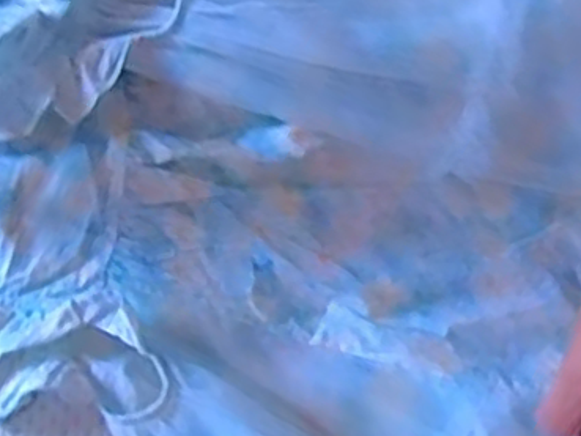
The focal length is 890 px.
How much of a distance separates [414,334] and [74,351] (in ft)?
0.694

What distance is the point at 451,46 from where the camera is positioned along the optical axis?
0.580m

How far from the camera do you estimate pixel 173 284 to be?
56.9cm

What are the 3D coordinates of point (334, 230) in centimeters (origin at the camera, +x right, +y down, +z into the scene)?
(2.8, 0.7, 56.6)

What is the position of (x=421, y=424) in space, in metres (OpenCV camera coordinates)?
(0.080, 0.125, 0.549)

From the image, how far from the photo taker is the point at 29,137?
590 mm

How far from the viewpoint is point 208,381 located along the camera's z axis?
53.0 centimetres

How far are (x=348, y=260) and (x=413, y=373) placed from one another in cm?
8.1

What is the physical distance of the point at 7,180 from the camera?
0.581 m

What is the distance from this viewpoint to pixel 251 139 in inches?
23.12

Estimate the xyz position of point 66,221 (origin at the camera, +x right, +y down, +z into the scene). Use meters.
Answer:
(-0.143, 0.001, 0.568)

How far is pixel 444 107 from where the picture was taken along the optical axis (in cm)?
57.5

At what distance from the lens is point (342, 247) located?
56.3cm

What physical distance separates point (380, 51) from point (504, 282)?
0.556 feet

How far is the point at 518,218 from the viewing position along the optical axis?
0.592 meters
